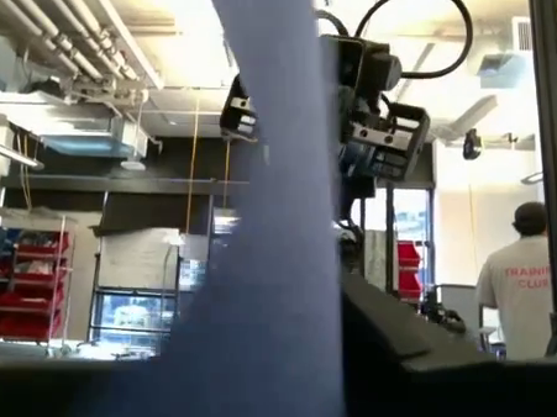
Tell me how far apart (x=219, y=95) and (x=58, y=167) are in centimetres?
265.2

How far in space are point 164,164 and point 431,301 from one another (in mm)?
4166

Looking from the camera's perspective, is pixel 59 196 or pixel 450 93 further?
pixel 59 196

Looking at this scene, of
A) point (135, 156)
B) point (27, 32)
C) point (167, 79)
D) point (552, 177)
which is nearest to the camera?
point (552, 177)

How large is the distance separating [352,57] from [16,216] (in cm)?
575.3

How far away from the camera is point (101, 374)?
0.035 metres

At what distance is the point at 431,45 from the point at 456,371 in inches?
157.35

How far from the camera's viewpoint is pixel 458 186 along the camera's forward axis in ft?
16.305

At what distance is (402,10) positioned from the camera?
3271 millimetres

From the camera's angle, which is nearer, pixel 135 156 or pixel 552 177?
pixel 552 177

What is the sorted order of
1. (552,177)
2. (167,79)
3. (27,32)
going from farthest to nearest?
(167,79)
(27,32)
(552,177)

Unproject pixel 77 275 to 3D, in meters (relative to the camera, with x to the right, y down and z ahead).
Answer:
(-2.679, 0.895, 5.241)

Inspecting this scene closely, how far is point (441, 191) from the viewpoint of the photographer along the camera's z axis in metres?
4.967

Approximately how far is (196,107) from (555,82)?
177.67 inches

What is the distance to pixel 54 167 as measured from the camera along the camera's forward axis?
5485mm

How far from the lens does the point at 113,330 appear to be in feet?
16.902

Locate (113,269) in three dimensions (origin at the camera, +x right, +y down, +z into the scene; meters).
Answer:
(-2.221, 0.820, 5.304)

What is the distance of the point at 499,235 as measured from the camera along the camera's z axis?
15.788 feet

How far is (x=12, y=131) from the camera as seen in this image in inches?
200.94

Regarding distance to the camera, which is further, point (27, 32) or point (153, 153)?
point (153, 153)

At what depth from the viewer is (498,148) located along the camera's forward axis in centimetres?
505.3

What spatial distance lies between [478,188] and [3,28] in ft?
17.518

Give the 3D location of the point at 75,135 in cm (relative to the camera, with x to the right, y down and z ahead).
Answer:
(-251.8, -91.3, 491.3)
